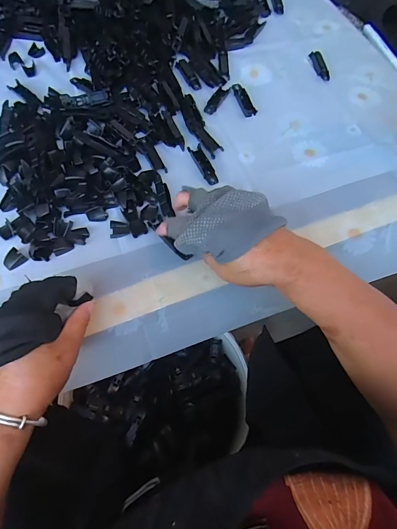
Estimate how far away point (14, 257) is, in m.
0.377
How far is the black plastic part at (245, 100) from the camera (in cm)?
50.0
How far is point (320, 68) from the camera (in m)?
0.535
